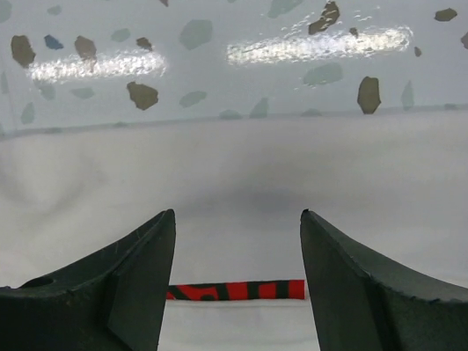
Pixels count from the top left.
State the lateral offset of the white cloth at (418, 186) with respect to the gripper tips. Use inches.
4 in to the right.
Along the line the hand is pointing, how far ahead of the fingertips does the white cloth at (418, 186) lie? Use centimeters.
4 cm.
